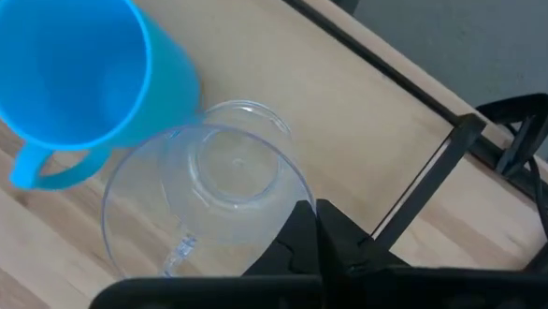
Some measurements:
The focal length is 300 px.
Seen from the camera, the point at column 362, row 216 lies at a depth of 226 mm.
From the camera's viewpoint, the closer of the point at column 508, row 53 and the point at column 155, row 64 is the point at column 155, row 64.
Looking through the camera, the point at column 23, row 97 is about 156 mm away.
The point at column 155, row 64 and the point at column 508, row 53 are 1405 mm apart.
By my estimate, the point at column 411, row 171 is 222 mm from the camera.
The additional distance from the camera to the point at column 526, row 129, beyond the point at column 369, row 148, is 108 mm.
The estimated distance from the point at column 362, row 216 to the point at column 369, row 148 is 51 mm.
